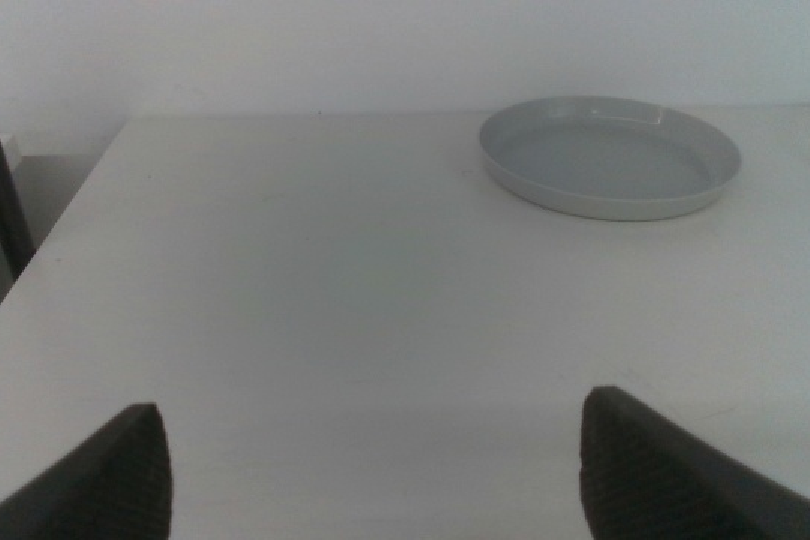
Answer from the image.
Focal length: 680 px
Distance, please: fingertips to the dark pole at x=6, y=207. 39.2 cm
